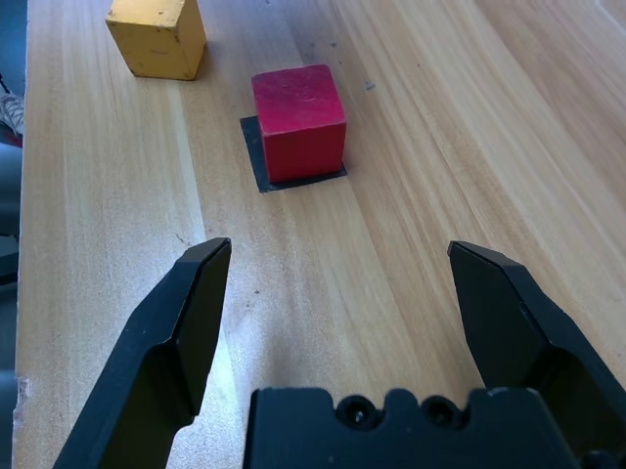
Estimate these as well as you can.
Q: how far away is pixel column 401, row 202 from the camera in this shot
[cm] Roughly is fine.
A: ~21 cm
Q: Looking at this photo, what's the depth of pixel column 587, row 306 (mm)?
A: ~181 mm
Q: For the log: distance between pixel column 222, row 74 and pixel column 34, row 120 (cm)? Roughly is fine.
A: ~12 cm
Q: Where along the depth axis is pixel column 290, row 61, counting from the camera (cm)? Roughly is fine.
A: ~26 cm
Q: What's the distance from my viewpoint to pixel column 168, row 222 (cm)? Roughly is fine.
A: ~20 cm
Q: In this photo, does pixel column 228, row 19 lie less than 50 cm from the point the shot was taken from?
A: yes
